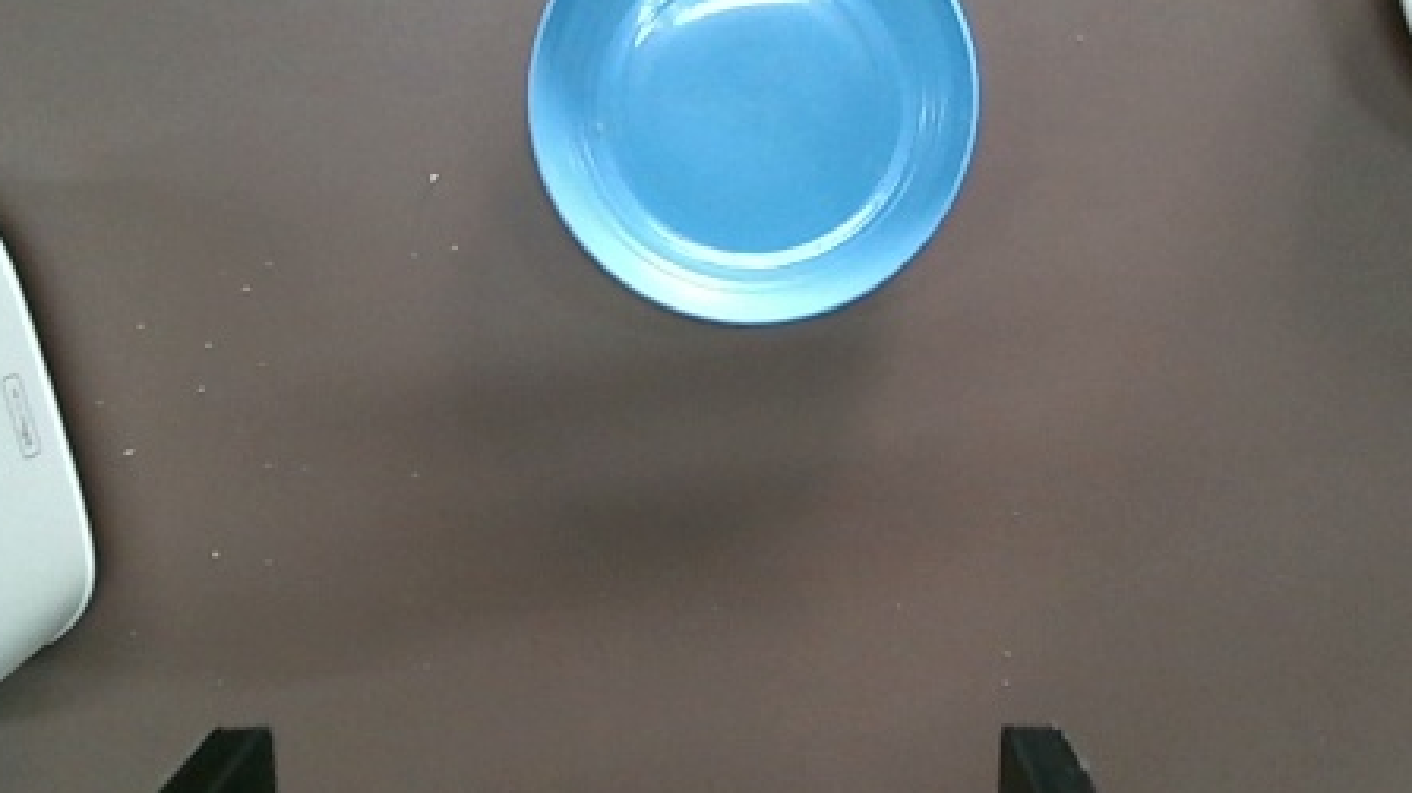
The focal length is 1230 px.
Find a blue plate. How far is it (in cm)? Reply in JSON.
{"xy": [756, 67], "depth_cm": 55.3}
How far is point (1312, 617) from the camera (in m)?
0.613
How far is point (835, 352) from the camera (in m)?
0.583
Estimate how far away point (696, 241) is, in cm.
56.4
